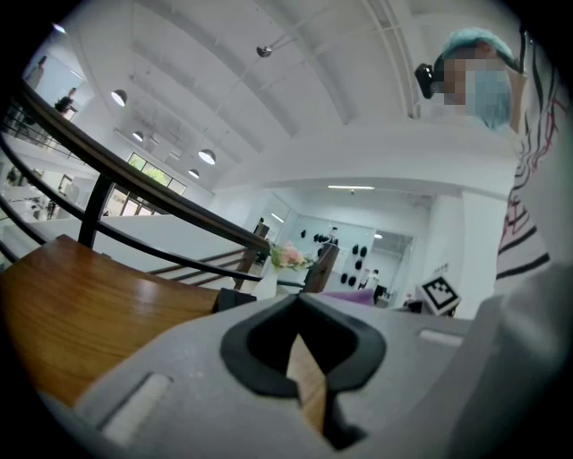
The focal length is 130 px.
By my estimate, pixel x=352, y=115 is 2.1 m from the camera.
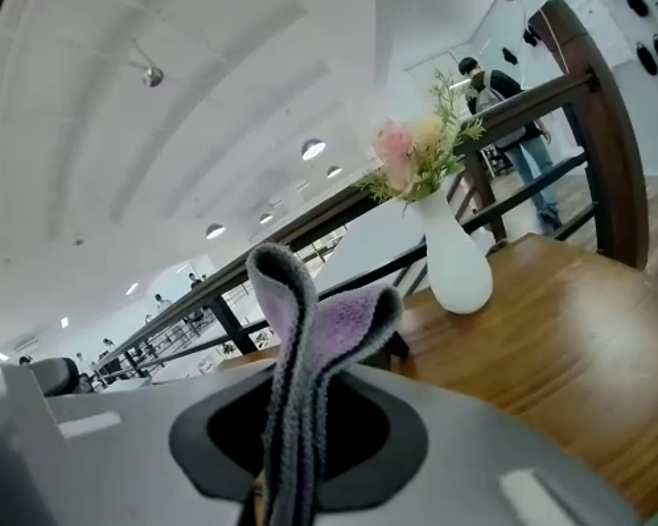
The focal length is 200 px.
By my estimate, pixel x=235, y=134 is 3.6 m from the camera.
